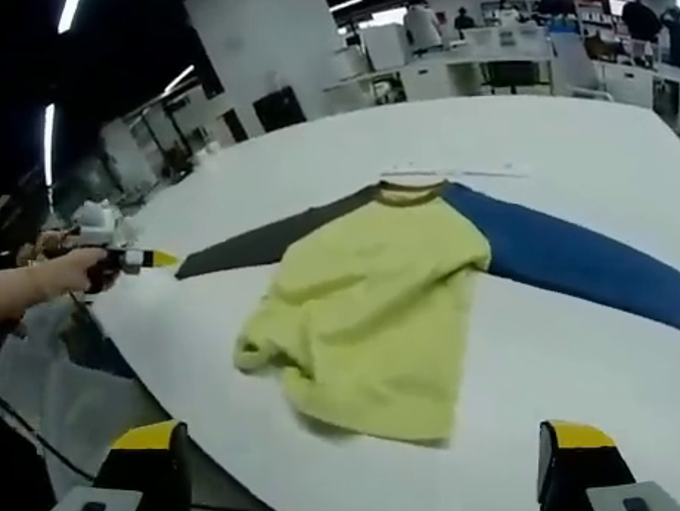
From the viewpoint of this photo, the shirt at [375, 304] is 0.336 meters away.
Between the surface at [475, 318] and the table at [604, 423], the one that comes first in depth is the table at [604, 423].
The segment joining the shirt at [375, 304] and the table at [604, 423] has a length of 0.263 meters.
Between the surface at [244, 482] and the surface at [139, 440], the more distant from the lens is the surface at [244, 482].
